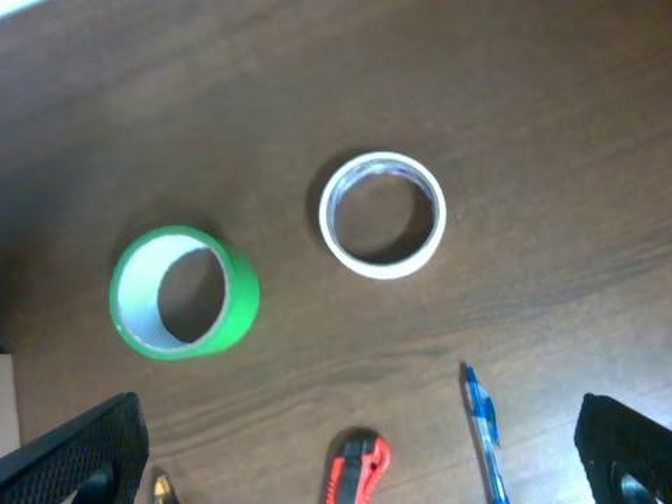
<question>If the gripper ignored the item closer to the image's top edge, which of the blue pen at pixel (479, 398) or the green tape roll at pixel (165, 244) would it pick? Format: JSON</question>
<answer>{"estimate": "the blue pen"}</answer>
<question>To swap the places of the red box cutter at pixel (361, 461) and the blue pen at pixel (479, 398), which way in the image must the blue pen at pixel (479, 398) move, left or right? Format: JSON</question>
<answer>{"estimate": "left"}</answer>
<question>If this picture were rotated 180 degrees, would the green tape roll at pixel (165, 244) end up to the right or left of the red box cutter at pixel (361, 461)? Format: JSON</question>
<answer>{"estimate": "right"}</answer>
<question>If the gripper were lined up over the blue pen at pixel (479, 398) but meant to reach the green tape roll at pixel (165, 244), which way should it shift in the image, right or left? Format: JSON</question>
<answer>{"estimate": "left"}</answer>
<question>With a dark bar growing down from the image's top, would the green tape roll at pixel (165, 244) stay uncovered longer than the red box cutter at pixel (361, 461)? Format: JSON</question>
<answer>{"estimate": "no"}</answer>
